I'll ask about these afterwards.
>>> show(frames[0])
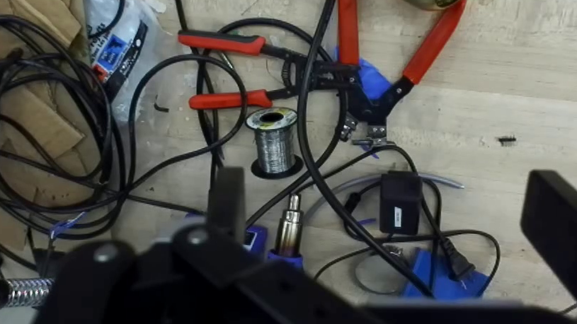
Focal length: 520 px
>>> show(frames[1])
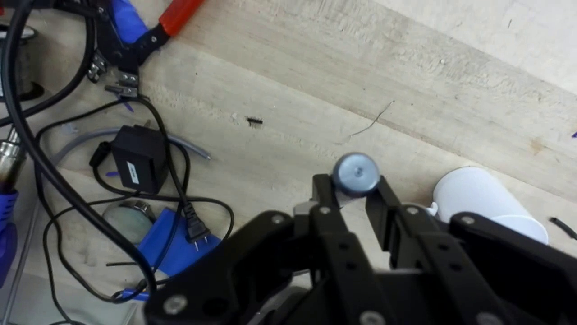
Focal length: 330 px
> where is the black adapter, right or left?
Left.
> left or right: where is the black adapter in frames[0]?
Right.
